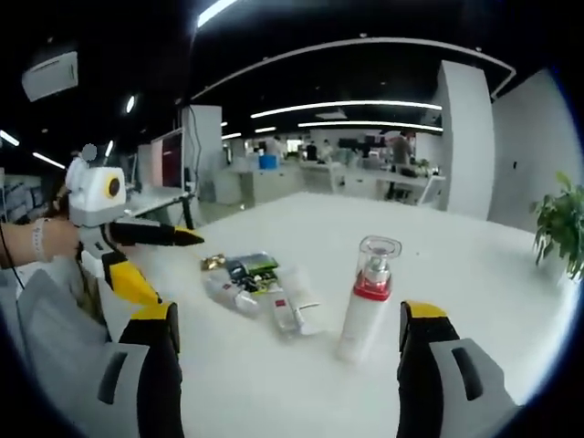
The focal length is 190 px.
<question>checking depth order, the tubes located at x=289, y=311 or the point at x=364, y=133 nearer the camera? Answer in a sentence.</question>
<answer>In this photo, of the tubes located at x=289, y=311 and the point at x=364, y=133, the one closer to the camera is the tubes located at x=289, y=311.</answer>
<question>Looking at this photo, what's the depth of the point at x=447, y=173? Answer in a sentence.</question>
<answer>The estimated depth of the point at x=447, y=173 from the camera is 6.4 ft.</answer>
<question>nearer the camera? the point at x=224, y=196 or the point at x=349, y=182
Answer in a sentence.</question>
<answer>Comparing the point at x=224, y=196 with the point at x=349, y=182, the nearer to the camera is the point at x=349, y=182.</answer>
